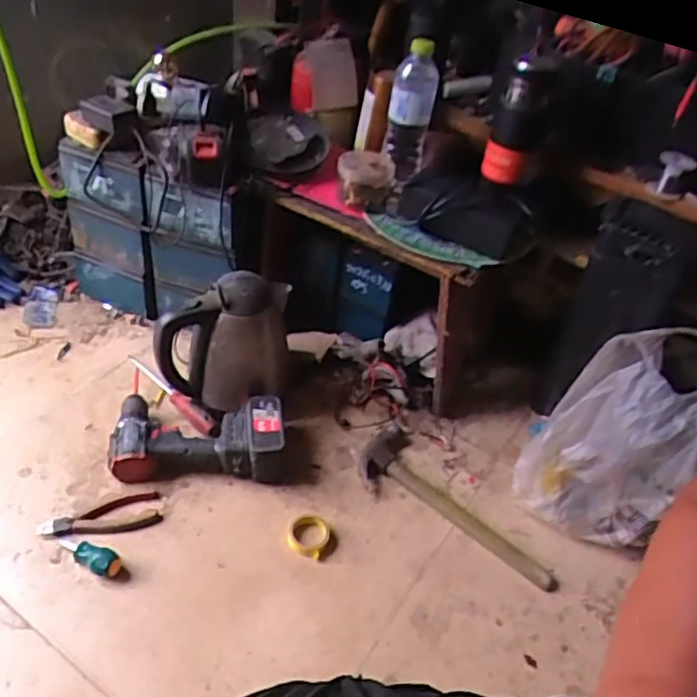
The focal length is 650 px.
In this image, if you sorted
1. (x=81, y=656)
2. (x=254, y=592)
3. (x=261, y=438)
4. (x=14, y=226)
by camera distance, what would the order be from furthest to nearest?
(x=14, y=226)
(x=261, y=438)
(x=254, y=592)
(x=81, y=656)

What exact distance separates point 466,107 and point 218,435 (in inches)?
30.25

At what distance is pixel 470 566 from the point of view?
0.90 metres

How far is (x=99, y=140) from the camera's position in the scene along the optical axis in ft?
3.35

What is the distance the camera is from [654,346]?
848mm

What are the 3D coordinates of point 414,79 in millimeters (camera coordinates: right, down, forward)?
(109, -444, 1079)

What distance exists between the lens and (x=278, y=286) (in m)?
1.00

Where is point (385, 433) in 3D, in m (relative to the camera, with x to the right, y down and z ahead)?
(0.060, 0.139, 1.062)

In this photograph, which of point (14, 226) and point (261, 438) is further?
point (14, 226)

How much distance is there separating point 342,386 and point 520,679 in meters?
0.53

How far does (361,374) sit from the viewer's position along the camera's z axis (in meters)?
1.15

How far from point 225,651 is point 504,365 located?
70.3 cm

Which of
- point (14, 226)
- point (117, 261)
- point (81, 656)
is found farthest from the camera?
point (14, 226)

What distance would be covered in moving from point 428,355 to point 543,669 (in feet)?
1.72

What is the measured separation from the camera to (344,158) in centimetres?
103.4

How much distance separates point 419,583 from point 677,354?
61.8 centimetres

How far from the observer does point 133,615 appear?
0.80 meters

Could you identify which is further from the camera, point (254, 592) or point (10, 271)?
point (10, 271)

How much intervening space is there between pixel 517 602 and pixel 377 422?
0.35m

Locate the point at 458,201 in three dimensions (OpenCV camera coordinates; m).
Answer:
(0.165, -0.220, 0.977)

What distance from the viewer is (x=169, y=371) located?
98.8cm

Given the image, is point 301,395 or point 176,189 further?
point 301,395

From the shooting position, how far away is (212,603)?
835 mm
